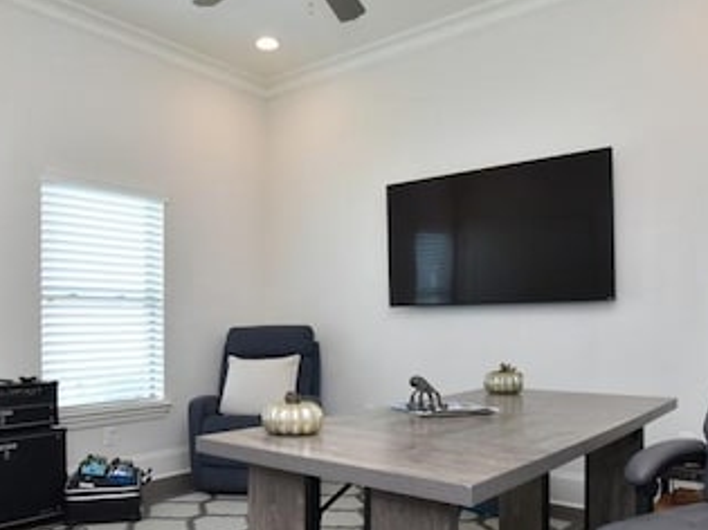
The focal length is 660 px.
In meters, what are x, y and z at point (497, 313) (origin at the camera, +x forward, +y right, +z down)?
(4.19, 0.88, 0.31)

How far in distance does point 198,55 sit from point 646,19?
291 cm

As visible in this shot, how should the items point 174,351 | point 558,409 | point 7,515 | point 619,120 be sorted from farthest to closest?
point 174,351
point 619,120
point 7,515
point 558,409

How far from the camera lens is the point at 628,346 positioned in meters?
3.72

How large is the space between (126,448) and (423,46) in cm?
337

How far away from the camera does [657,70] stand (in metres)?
3.77

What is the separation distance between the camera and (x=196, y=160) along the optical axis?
16.0 ft

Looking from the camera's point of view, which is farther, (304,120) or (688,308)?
(304,120)

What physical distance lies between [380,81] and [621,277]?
7.08 ft

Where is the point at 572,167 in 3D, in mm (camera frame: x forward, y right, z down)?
(3935, 1228, -544)

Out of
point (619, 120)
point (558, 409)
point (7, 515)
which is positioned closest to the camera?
point (558, 409)

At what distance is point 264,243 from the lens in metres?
5.35

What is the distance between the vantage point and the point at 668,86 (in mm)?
3727

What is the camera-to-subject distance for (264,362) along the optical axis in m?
4.37

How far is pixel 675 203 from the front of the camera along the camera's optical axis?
3.65 meters

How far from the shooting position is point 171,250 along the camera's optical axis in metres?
4.65

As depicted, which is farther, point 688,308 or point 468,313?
point 468,313

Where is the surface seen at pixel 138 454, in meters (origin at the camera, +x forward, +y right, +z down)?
(4.25, -1.47, 1.29)

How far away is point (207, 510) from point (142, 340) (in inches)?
54.4

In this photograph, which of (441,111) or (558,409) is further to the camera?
(441,111)

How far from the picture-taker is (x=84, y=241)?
4140 millimetres

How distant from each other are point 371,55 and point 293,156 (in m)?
0.97

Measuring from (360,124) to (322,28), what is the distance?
73cm
